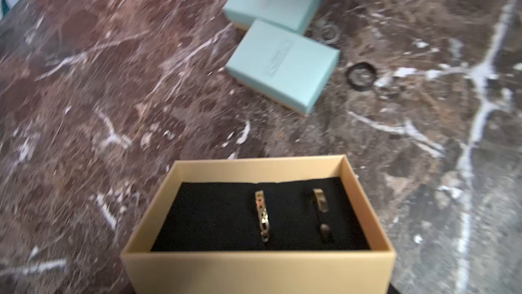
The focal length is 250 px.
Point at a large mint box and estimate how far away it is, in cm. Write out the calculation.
Position in the image: (278, 62)
Edge pixels: (241, 41), (325, 84)
Span in pixels = √((325 - 241)² + (84 - 41)²) = 94 px
Physical span ≈ 8.1 cm
Distance = focal length × physical span / span in pixels = 250 × 8.1 / 94 = 21.5 cm
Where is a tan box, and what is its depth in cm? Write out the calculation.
Position in the image: (168, 283)
Edge pixels: (133, 233), (386, 234)
Span in pixels = √((386 - 133)² + (234 - 233)²) = 253 px
Physical span ≈ 7.3 cm
Distance = focal length × physical span / span in pixels = 250 × 7.3 / 253 = 7.2 cm
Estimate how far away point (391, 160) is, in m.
0.186
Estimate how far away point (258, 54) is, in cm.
21.0
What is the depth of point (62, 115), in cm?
29.0
